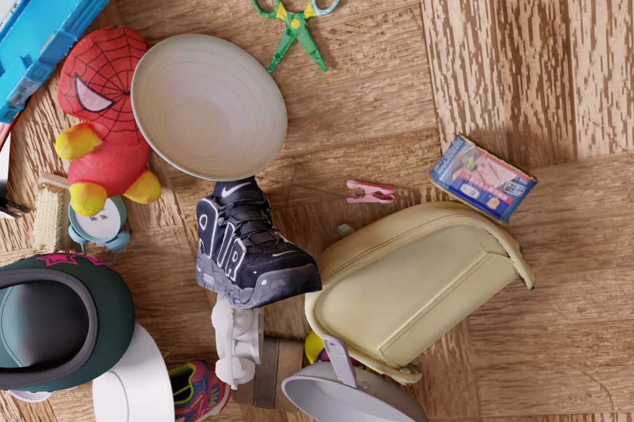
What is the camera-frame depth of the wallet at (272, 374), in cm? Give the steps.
Edges: (274, 337), (263, 408)
Real size parallel to the image plane ≈ 10.1 cm
Size in pixels = sqrt((274 - 263)^2 + (408 - 337)^2) = 72 px
Focal length ≈ 570 px
Depth = focal length * real size / size in pixels = 570 * 10.1 / 72 = 80.0 cm
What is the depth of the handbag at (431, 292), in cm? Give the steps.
Edges: (320, 337), (478, 212)
Real size parallel to the image plane ≈ 23.1 cm
Size in pixels = sqrt((478 - 320)^2 + (337 - 212)^2) = 201 px
Depth = focal length * real size / size in pixels = 570 * 23.1 / 201 = 65.5 cm
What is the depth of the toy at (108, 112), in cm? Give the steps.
Edges: (88, 34), (102, 209)
Real size parallel to the image plane ≈ 20.3 cm
Size in pixels = sqrt((102 - 88)^2 + (209 - 34)^2) = 176 px
Depth = focal length * real size / size in pixels = 570 * 20.3 / 176 = 65.7 cm
